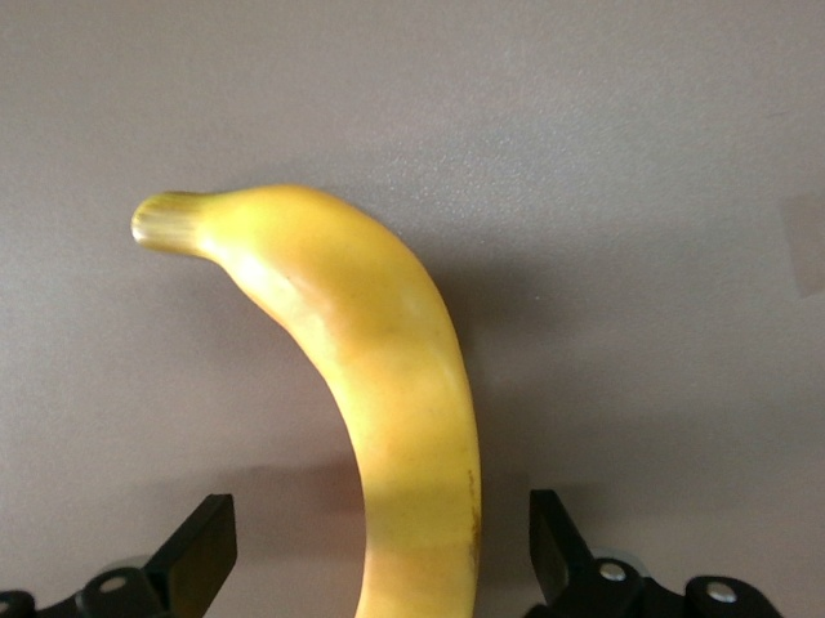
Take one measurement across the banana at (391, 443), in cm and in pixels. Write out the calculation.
Actual span ≈ 12.1 cm
Edges: (243, 191), (476, 588)
Span in pixels = √((476 - 243)² + (588 - 191)²) = 460 px
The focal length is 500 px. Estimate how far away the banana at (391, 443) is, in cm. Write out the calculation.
Distance = focal length × actual span / span in pixels = 500 × 12.1 / 460 = 13.2 cm
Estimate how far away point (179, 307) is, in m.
0.156
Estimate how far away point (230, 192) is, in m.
0.136
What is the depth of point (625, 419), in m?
0.153
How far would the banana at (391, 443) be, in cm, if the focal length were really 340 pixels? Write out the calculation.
Distance = focal length × actual span / span in pixels = 340 × 12.1 / 460 = 8.9 cm
